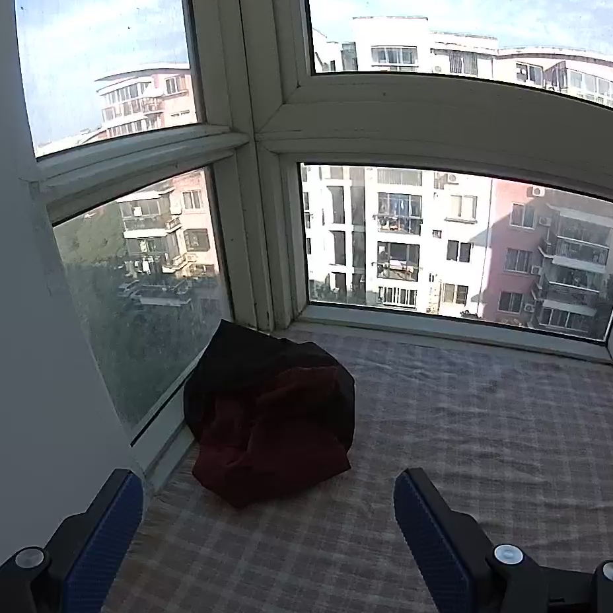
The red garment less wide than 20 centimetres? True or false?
true
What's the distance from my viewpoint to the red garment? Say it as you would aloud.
forty-seven centimetres
